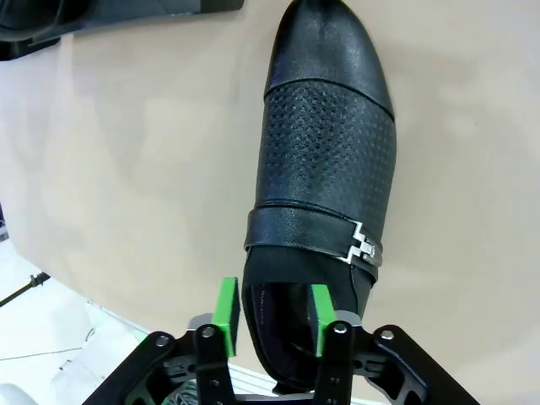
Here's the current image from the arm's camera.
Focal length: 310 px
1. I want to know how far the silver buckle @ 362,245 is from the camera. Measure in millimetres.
It's about 163 mm away.
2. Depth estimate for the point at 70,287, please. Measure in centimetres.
Looks like 43 cm.
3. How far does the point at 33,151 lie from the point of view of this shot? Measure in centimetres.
It's about 35 cm away.
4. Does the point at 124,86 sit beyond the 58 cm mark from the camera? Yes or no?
No
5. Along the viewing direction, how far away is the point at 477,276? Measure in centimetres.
The camera is 21 cm from the point at 477,276.
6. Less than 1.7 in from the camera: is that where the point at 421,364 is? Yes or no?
No
